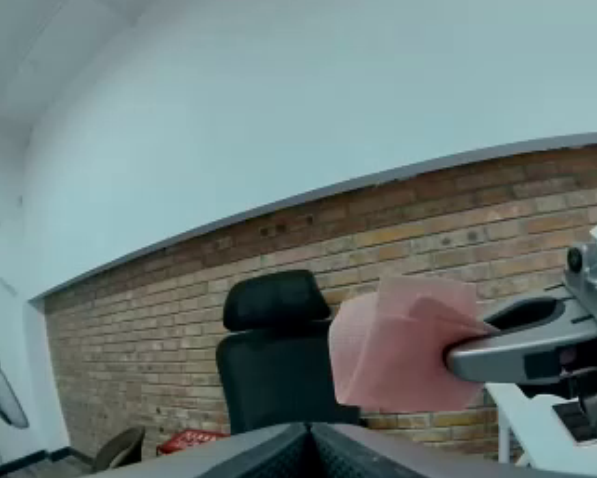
Operator: From this vantage point, how far off is the spot at pixel 298,106?
Robot: 96.5 centimeters.
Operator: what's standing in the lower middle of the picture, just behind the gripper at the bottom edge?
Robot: it's an office chair with a headrest.
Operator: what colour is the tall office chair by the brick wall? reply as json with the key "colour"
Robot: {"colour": "black"}
Operator: Compute the depth of the spot at pixel 253,369 in camera coordinates.
Robot: 89.5 centimeters.
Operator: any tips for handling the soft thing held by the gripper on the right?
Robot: grip it gently, it's thin and floppy
Operator: From where the camera sits, does the cloth at 398,345 lie nearer than the chair at 279,358? Yes or no?
Robot: Yes.
